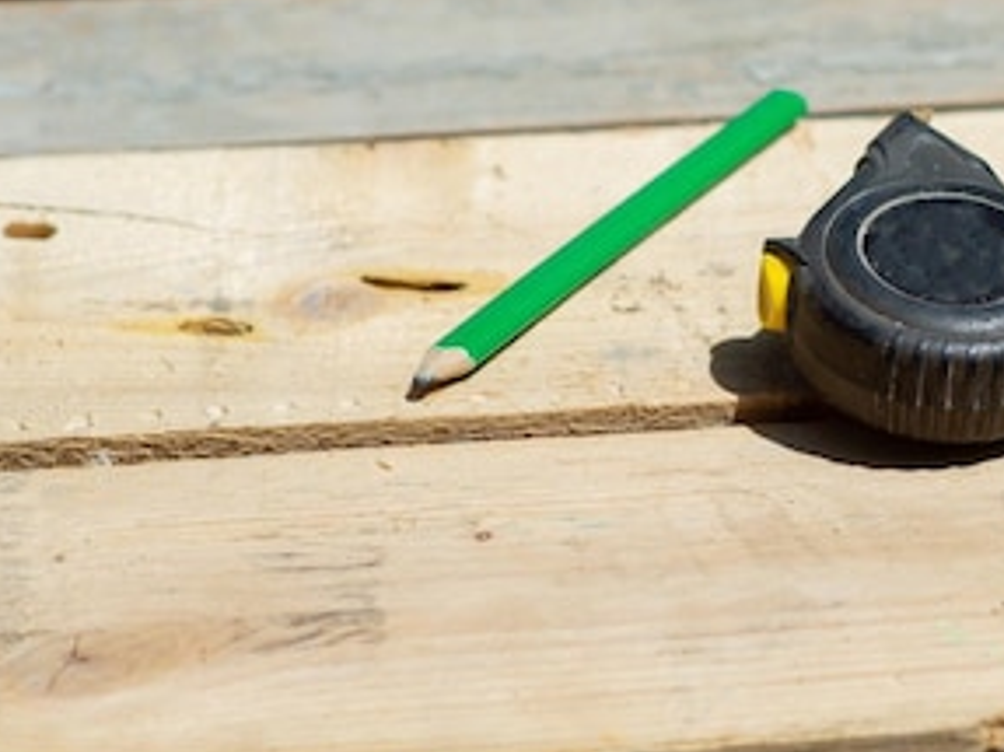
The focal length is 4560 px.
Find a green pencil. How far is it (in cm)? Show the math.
Position in the image: (603, 243)
Opposite edges: (407, 396), (799, 96)
Apparent size = sqrt((799 - 407)**2 + (396 - 96)**2) = 494 px
Actual size ~ 10.4 cm
Depth = focal length * actual size / apparent size = 4560 * 10.4 / 494 = 96.0 cm
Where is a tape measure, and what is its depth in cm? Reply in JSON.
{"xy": [946, 299], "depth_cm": 90.4}
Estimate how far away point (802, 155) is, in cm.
100.0
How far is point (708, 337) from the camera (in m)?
0.940
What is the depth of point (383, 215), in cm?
97.6
